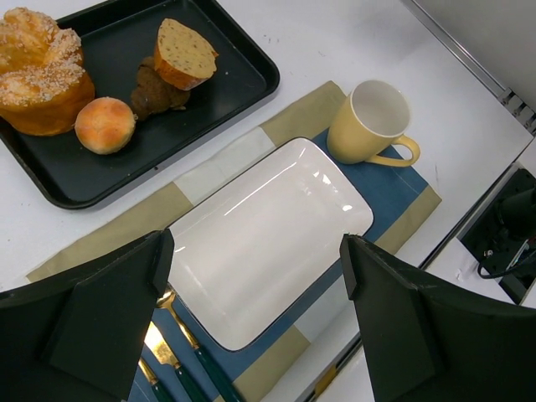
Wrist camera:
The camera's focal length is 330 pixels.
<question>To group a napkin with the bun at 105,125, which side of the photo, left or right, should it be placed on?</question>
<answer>Left</answer>
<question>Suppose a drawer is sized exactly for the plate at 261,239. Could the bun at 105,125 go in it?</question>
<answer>Yes</answer>
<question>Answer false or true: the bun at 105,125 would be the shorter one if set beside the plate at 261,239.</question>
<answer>True</answer>
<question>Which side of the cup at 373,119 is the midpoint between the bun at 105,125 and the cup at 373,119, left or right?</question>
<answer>Left</answer>
